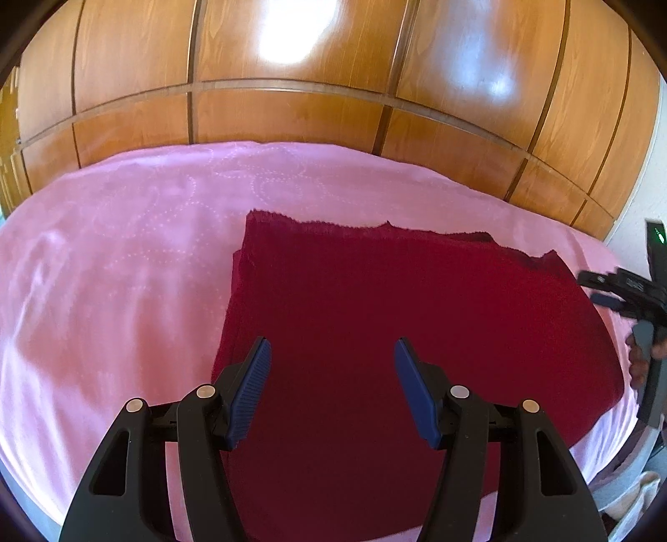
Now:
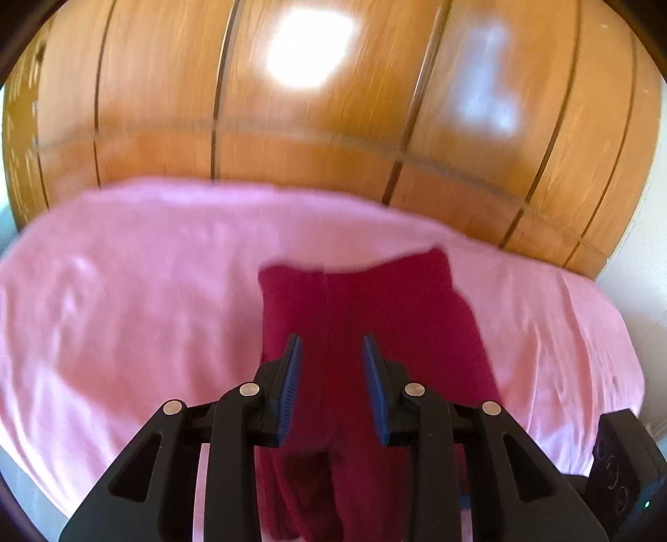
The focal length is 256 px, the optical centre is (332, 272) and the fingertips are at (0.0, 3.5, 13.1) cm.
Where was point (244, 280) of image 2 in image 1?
[213, 226]
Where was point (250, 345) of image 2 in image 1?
[217, 295]
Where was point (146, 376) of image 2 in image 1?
[98, 337]
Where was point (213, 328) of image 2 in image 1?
[173, 279]
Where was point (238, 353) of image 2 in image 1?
[198, 306]
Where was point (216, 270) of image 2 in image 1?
[184, 219]
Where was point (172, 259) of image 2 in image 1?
[139, 215]
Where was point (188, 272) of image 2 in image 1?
[154, 225]
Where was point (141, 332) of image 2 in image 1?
[97, 290]
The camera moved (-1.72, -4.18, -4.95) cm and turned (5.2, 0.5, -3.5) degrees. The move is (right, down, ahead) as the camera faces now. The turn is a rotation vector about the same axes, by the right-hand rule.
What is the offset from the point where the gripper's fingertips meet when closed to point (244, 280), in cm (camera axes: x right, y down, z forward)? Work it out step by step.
Match in image 1: (213, 226)
Lens distortion: too large to triangulate
Depth by eye ≈ 29.1 cm
Right of the camera ≈ -10.6 cm
Down from the camera ≈ 0.9 cm
Offset = (right, down, depth) - fingertips = (-10.6, 0.9, 29.1) - (0.0, 3.5, 13.1) = (-10.6, -2.6, 16.0) cm
Between the fingers? no
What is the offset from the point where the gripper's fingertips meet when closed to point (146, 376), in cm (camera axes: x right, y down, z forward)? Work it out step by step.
Match in image 1: (98, 337)
Lens distortion: too large to triangulate
Depth by eye ≈ 16.8 cm
Right of the camera ≈ -16.5 cm
Down from the camera ≈ 9.1 cm
Offset = (right, down, depth) - fingertips = (-16.5, 9.1, 16.8) - (0.0, 3.5, 13.1) = (-16.5, 5.6, 3.7) cm
Between the fingers? no
